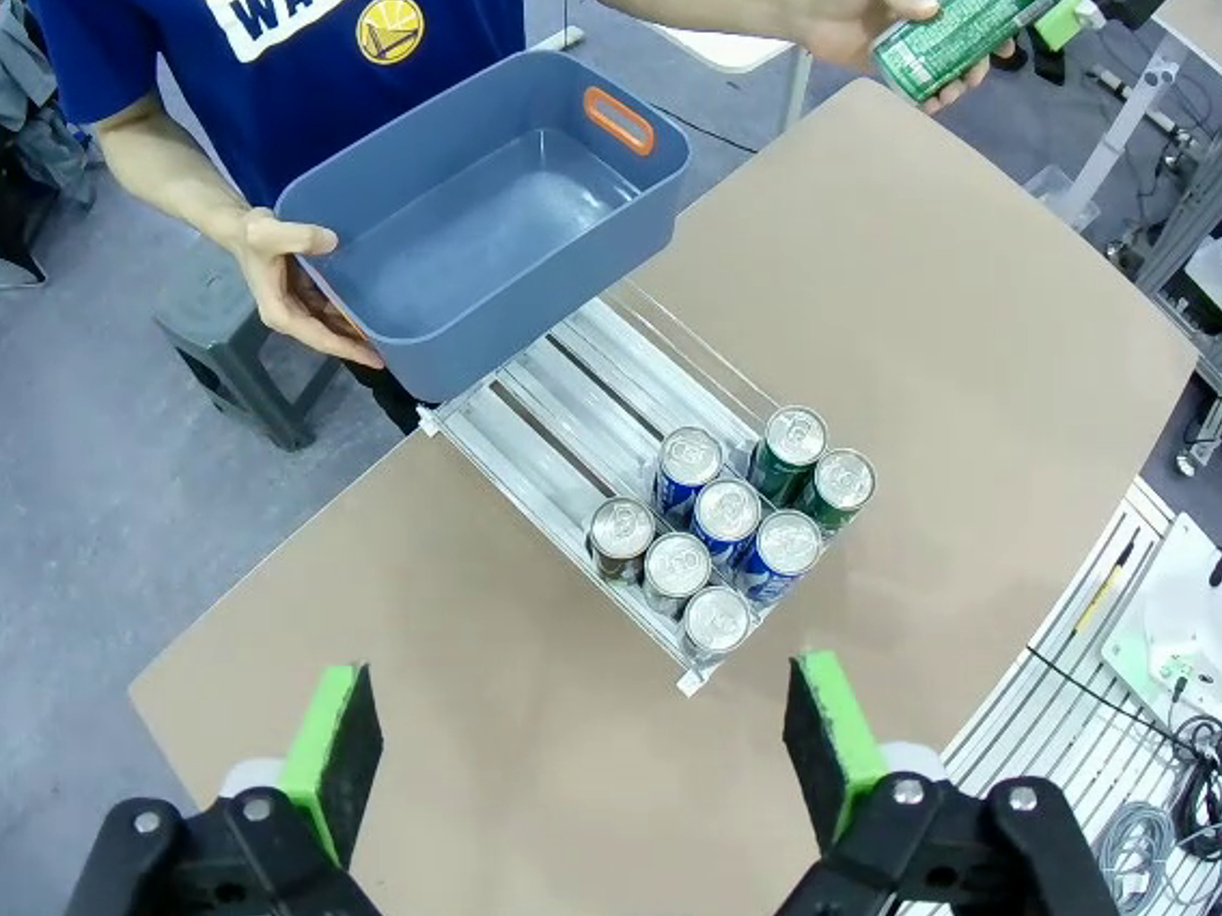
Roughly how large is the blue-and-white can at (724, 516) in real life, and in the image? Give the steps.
Physical size ≈ 5.8 cm
Edge pixels: (709, 547), (742, 482)
Apparent size = √((742 − 709)² + (547 − 482)²) = 73 px
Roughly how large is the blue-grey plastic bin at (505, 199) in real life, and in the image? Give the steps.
Physical size ≈ 28.7 cm
Edge pixels: (345, 310), (636, 101)
Apparent size = √((636 − 345)² + (310 − 101)²) = 358 px
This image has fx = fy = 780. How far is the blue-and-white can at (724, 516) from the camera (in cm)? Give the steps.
Depth = focal length × physical size ÷ apparent size = 780 × 5.8 ÷ 73 = 62.0 cm
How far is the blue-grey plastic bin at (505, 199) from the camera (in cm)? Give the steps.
Depth = focal length × physical size ÷ apparent size = 780 × 28.7 ÷ 358 = 62.5 cm
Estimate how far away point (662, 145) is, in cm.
57.9
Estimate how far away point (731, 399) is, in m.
0.78
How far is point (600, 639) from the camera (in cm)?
70.0
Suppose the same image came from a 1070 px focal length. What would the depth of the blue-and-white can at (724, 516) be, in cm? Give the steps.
Depth = focal length × physical size ÷ apparent size = 1070 × 5.8 ÷ 73 = 85.0 cm
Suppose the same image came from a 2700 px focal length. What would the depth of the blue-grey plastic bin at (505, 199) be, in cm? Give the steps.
Depth = focal length × physical size ÷ apparent size = 2700 × 28.7 ÷ 358 = 216.5 cm
